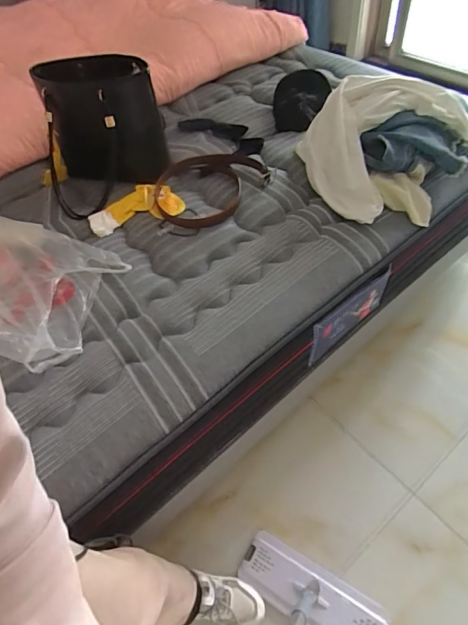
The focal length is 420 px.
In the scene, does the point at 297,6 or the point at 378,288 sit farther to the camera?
the point at 297,6

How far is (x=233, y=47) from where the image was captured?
4.477 feet

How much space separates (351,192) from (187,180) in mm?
433

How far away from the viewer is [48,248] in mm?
939

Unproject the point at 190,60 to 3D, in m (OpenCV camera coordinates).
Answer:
(-0.143, -0.824, 1.350)

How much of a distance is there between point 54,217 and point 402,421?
3.529 ft

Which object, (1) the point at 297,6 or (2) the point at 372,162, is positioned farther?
(1) the point at 297,6

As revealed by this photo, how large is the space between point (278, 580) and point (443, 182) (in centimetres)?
97.9

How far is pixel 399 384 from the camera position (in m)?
1.241

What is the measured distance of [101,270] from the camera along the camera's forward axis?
0.918 meters

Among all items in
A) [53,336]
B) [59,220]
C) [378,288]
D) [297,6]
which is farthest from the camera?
[297,6]

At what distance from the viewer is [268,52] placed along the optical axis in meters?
1.413

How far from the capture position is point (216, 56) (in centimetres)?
137.1

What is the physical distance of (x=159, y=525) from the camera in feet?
3.397

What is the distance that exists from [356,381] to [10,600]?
44.43 inches

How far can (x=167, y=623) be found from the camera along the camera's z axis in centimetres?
74.2

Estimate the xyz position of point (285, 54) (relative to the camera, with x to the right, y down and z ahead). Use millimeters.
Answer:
(180, -897, 1433)

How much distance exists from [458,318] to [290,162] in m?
0.722

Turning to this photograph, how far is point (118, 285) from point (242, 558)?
693 mm

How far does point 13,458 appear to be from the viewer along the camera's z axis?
0.218m

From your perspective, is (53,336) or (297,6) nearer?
(53,336)

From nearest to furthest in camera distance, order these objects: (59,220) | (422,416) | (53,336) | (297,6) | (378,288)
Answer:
(53,336), (378,288), (59,220), (422,416), (297,6)

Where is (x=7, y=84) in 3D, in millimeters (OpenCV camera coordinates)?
(-732, -737, 1334)
